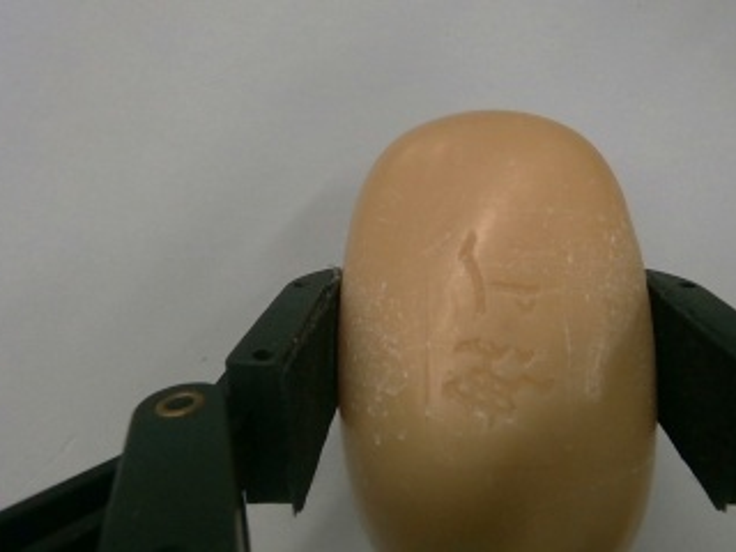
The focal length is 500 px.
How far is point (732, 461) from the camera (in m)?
0.070
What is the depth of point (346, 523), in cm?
12.0
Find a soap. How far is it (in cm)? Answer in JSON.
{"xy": [497, 350], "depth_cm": 7.4}
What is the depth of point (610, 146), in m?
0.158
